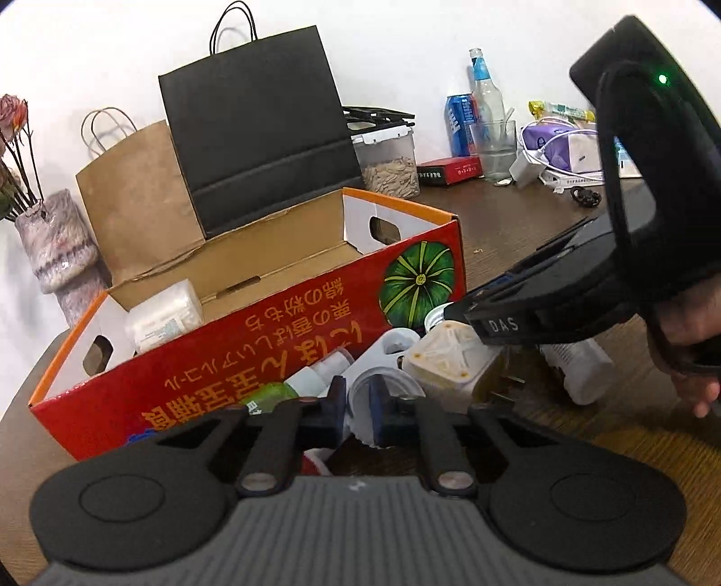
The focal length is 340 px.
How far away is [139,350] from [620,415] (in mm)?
407

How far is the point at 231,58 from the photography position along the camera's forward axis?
373mm

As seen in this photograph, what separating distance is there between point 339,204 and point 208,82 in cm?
27.9

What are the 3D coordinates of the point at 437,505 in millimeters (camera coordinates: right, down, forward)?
(14, 37, 52)

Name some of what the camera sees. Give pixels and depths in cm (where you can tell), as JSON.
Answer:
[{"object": "white plug adaptor", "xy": [451, 361], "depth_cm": 15.8}, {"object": "pale round lid", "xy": [388, 383]}]

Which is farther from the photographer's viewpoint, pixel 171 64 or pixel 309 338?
pixel 171 64

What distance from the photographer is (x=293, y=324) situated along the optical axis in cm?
19.2

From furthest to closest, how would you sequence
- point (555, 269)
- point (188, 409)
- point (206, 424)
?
point (188, 409) → point (555, 269) → point (206, 424)

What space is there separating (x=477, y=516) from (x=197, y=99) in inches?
21.13

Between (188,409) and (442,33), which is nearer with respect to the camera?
(188,409)

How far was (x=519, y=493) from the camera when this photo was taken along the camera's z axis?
0.05 m

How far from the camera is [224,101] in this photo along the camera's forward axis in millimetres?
398

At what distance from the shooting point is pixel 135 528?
3.7cm

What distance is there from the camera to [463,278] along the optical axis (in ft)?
0.76

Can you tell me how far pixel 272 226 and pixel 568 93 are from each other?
0.87 m

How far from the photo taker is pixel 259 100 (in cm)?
41.2

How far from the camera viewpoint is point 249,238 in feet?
1.25

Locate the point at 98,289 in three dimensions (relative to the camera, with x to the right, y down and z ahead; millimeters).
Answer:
(-464, -19, 466)
